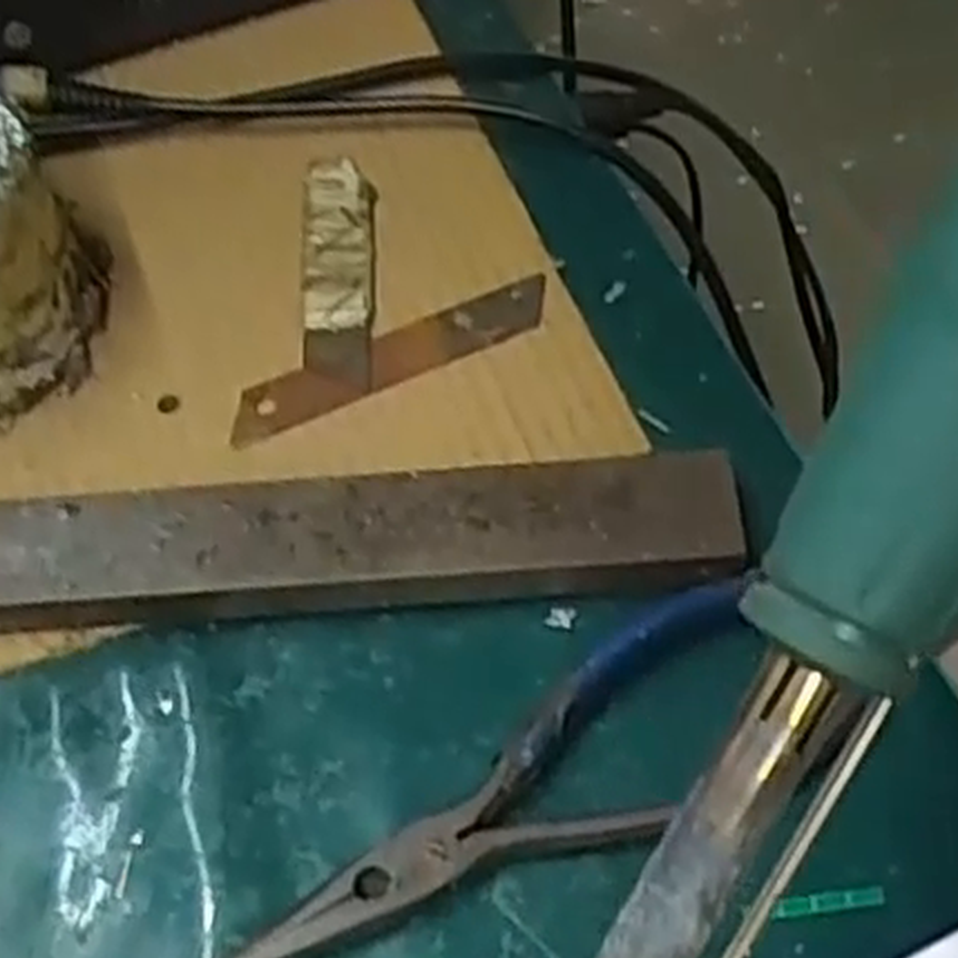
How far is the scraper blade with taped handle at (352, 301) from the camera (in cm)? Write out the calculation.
Edges: (331, 158), (246, 447)
True span: about 8.3 cm
Span in pixels = sqrt((331 - 246)^2 + (447 - 158)^2) = 301 px
Focal length: about 1390 px
Depth = focal length * true span / span in pixels = 1390 * 8.3 / 301 = 38.3 cm
